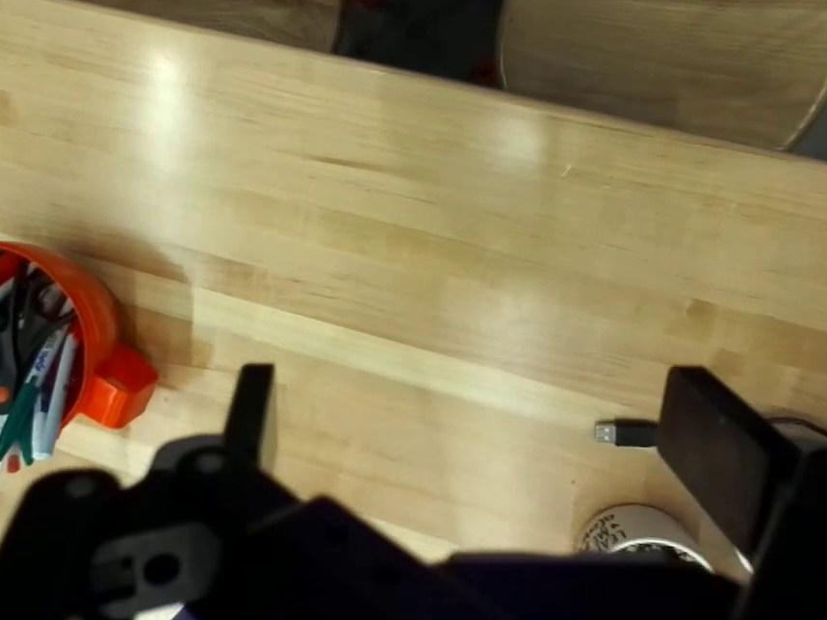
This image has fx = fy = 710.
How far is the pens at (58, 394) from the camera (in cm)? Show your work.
Real size ≈ 8.6 cm
Opposite edges: (39, 459), (76, 336)
Size in pixels = √((76 − 39)² + (459 − 336)²) = 128 px
Depth = focal length × real size / size in pixels = 710 × 8.6 / 128 = 47.7 cm
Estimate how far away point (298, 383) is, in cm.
50.8
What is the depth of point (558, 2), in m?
0.737
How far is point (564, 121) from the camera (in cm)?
44.6
